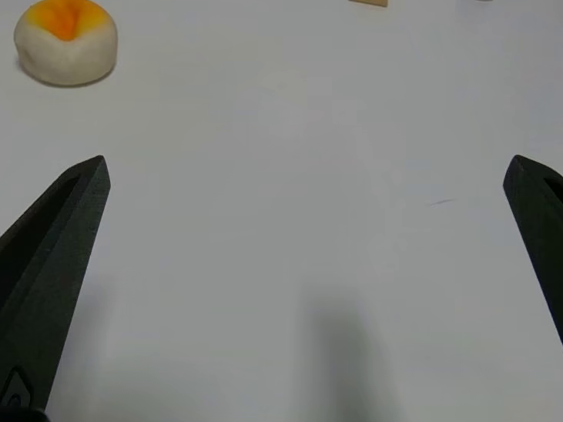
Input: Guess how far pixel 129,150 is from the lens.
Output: Approximately 29.7 centimetres.
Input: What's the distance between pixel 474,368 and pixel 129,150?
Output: Approximately 21.7 centimetres.
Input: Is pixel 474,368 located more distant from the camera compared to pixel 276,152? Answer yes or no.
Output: No.
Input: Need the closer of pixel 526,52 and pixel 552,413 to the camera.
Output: Pixel 552,413.
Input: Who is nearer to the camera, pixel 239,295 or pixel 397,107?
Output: Pixel 239,295.
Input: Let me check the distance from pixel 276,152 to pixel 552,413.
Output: Approximately 19.8 centimetres.
